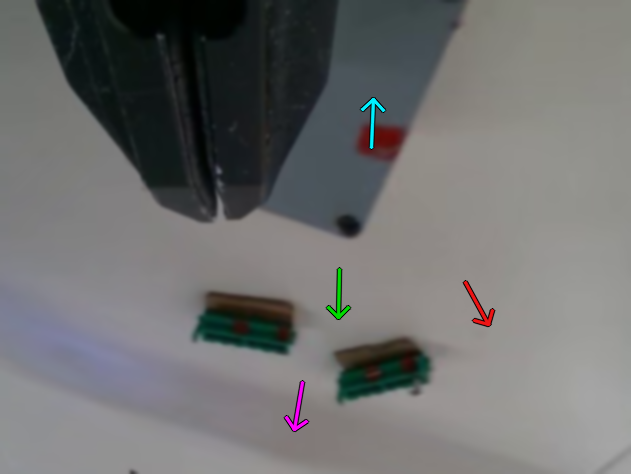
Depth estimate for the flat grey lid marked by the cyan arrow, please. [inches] 5.1 inches, roughly.
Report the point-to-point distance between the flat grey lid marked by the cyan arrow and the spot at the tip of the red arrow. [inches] Just about 5.5 inches.
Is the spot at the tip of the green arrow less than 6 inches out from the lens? No.
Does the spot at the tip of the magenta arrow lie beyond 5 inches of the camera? Yes.
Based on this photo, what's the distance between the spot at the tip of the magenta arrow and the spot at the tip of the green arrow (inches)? Straight line: 3.9 inches.
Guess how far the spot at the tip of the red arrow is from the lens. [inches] Around 9.3 inches.
